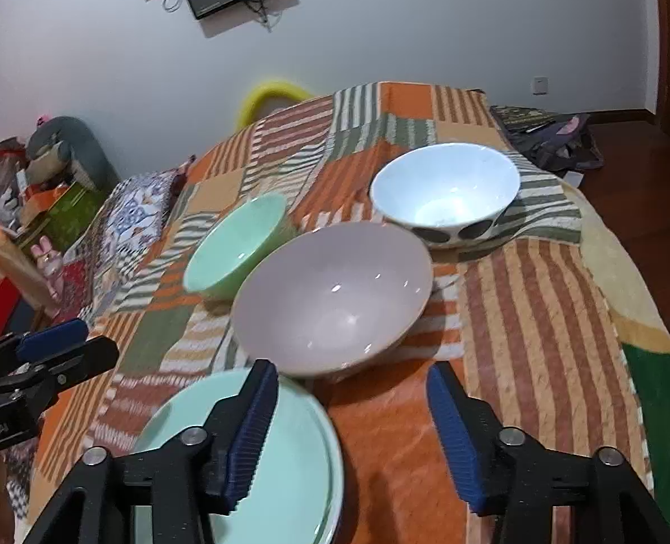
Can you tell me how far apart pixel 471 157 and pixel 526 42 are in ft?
4.775

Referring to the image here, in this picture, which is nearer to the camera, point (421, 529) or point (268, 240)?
point (421, 529)

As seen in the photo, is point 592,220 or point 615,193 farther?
point 615,193

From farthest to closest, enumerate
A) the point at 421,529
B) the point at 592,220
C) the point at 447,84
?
1. the point at 447,84
2. the point at 592,220
3. the point at 421,529

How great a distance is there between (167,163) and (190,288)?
1.499 meters

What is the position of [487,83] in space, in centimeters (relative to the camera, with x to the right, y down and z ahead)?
(69.4, -88.4, 134.1)

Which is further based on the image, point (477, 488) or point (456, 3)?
point (456, 3)

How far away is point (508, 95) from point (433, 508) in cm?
174.5

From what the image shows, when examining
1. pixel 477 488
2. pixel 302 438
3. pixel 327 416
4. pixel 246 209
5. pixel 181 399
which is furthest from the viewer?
pixel 246 209

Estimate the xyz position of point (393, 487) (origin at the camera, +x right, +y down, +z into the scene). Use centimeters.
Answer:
(3.4, 12.9, 18.0)

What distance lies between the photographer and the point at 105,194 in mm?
1466

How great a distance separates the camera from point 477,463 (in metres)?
0.064

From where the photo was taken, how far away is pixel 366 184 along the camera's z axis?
0.407m

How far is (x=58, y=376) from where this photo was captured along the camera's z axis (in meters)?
0.125

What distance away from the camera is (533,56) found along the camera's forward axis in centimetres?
121.9

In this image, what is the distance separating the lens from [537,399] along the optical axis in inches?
7.23

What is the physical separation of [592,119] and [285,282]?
2014 mm

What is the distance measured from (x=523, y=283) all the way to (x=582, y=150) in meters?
1.370

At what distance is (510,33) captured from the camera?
3.779 ft

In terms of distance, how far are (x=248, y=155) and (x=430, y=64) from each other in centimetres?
104.3

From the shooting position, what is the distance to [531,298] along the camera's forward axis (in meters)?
0.236

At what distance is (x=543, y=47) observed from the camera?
1.176m

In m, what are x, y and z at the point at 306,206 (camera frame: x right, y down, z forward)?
(-0.036, -0.082, 0.433)
